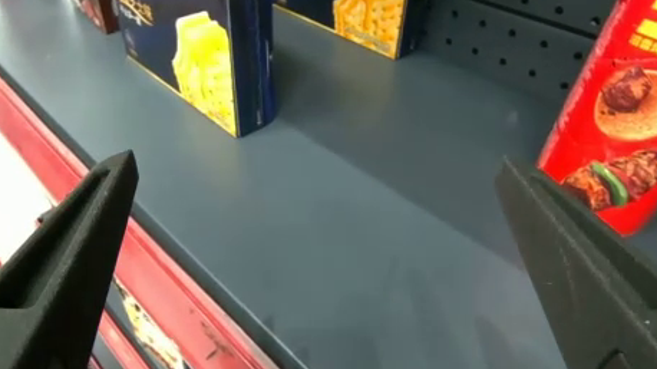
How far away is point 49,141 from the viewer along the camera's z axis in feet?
1.008

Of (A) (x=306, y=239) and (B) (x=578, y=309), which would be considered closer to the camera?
(B) (x=578, y=309)

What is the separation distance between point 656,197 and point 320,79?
221 millimetres

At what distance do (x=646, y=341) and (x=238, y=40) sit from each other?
238mm

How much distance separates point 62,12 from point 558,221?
473mm

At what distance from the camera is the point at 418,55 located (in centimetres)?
39.0

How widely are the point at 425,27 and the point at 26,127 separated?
1.056ft

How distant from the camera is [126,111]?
32.7 centimetres

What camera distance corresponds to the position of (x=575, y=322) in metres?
0.094

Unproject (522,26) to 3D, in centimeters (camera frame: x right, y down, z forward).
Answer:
(14.2, -11.6, 35.8)

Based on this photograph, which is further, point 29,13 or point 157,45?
point 29,13

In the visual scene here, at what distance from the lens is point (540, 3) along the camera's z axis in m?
0.346

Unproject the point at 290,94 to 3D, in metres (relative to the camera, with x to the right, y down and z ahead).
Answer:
(-0.029, -0.067, 0.348)

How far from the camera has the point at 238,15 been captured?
0.835 feet

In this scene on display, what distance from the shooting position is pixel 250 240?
0.260 m

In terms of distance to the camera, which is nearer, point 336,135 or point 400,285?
point 400,285

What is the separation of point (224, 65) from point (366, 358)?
179mm

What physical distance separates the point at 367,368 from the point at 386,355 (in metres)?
0.011

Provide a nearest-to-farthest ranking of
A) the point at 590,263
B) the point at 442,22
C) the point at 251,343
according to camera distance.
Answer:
the point at 590,263
the point at 251,343
the point at 442,22

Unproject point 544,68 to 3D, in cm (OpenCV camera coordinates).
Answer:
(16.0, -8.7, 36.6)

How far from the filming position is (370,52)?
392 millimetres

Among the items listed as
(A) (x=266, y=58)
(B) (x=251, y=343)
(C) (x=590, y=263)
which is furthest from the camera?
(A) (x=266, y=58)

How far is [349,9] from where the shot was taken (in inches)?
15.81
